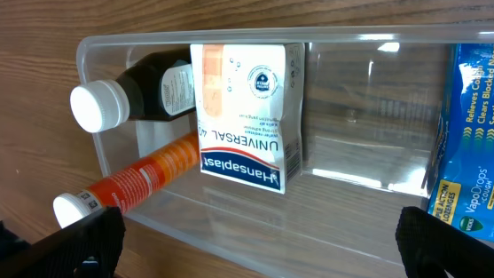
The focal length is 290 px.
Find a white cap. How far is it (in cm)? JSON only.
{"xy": [98, 97], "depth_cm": 16.6}
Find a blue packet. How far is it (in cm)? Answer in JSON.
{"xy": [486, 198], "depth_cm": 15.4}
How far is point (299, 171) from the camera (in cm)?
23.3
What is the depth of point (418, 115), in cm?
19.2
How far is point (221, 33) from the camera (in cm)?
24.3
